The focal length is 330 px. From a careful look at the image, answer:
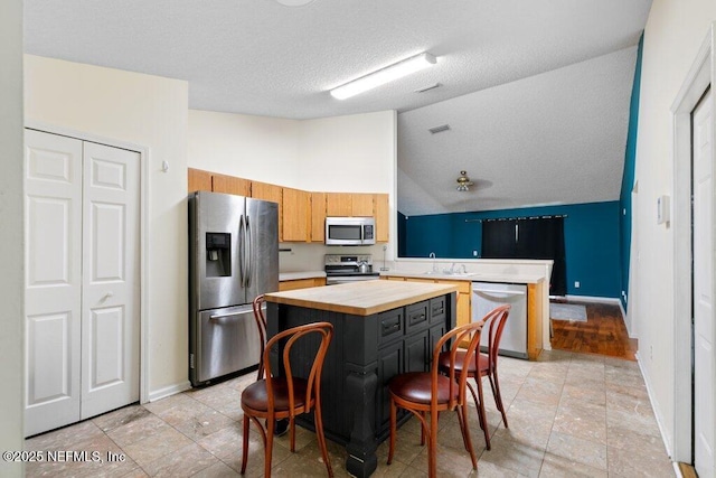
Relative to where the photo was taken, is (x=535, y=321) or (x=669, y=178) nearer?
(x=669, y=178)

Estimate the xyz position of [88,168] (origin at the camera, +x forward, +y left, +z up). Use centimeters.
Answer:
(242, 196, 51)

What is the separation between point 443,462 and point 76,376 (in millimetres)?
2522

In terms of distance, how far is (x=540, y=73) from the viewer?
13.3 ft

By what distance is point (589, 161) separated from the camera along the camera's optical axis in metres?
5.81

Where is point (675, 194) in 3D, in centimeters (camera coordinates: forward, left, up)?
(187, -179, 25)

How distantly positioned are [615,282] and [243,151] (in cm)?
782

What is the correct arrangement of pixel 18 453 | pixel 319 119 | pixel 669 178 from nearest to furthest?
pixel 18 453
pixel 669 178
pixel 319 119

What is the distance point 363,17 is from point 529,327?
11.0ft

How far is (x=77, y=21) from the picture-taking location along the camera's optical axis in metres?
2.31

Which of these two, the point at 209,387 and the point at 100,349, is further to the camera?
the point at 209,387

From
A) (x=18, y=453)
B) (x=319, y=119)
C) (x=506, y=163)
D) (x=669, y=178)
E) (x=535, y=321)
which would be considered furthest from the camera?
(x=506, y=163)

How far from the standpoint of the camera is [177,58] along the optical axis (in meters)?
2.91

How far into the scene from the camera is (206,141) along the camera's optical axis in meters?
4.27

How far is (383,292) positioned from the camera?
2254 mm

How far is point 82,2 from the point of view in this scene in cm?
218

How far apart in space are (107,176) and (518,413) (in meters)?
3.52

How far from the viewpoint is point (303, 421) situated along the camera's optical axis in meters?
2.11

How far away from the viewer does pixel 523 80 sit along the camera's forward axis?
4281mm

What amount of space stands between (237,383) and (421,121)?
459 centimetres

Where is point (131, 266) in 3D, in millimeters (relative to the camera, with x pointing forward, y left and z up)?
(2637, 1796, -222)

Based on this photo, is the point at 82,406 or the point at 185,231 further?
the point at 185,231

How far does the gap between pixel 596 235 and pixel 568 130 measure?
3.33 meters
